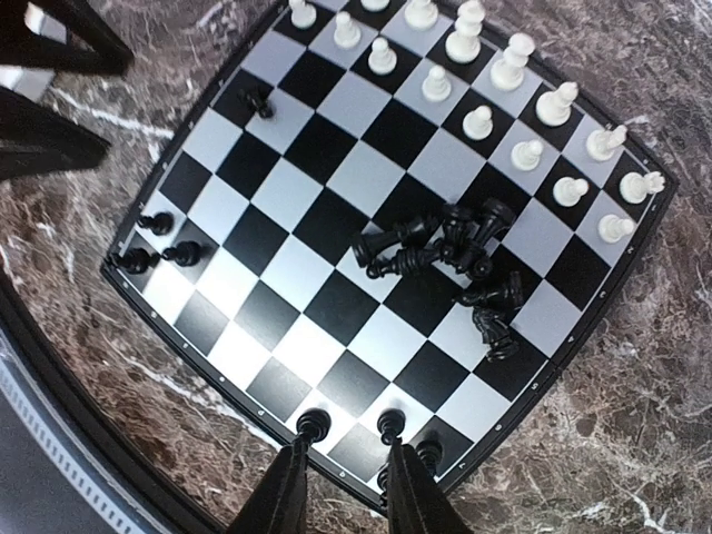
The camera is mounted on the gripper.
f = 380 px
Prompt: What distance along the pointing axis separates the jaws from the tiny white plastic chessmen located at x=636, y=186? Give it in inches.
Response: about 4.3 in

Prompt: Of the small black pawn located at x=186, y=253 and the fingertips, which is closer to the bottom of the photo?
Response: the fingertips

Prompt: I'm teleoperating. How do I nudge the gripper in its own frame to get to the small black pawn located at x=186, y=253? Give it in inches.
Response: left 3.8 in, then up 0.1 in, then forward 5.3 in

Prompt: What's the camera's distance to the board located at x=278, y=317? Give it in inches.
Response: about 8.4 in

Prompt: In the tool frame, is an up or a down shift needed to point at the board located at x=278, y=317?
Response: down

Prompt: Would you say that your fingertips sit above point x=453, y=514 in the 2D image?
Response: yes

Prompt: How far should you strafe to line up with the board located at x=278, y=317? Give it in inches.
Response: left 1.5 in

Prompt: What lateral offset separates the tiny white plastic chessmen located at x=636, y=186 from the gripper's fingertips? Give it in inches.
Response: right 6.3 in

